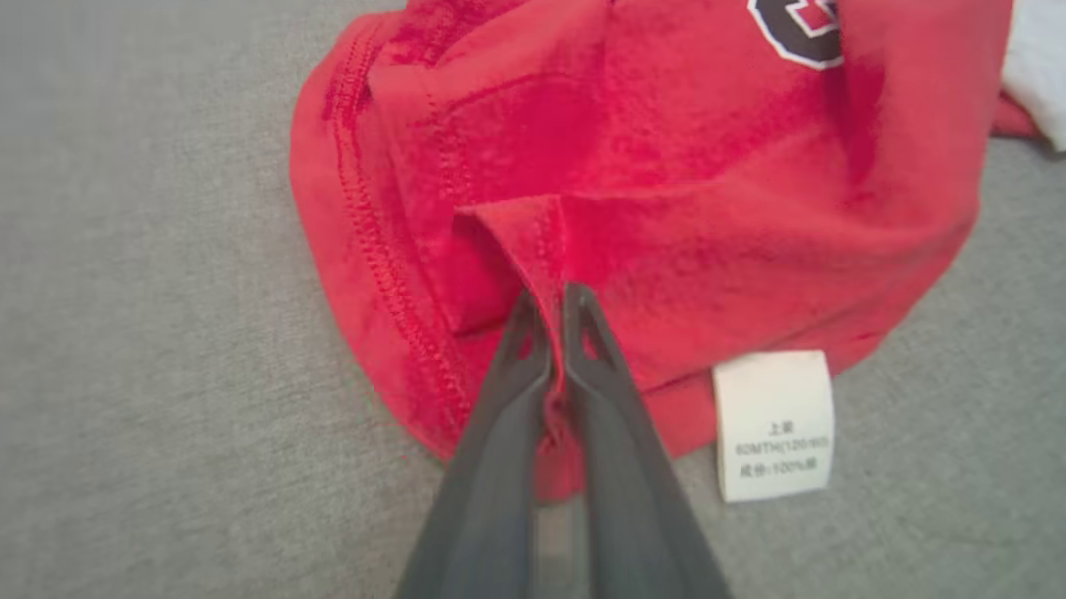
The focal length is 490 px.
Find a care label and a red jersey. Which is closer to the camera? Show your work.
Care label: at (775, 425), depth: about 10.9 cm
Red jersey: at (705, 130), depth: about 15.3 cm
Depths: 10.9 < 15.3
Answer: care label
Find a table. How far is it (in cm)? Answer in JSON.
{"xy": [77, 279], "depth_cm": 12.0}
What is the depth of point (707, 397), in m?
0.113
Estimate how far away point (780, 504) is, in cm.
10.9
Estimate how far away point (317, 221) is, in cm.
12.5
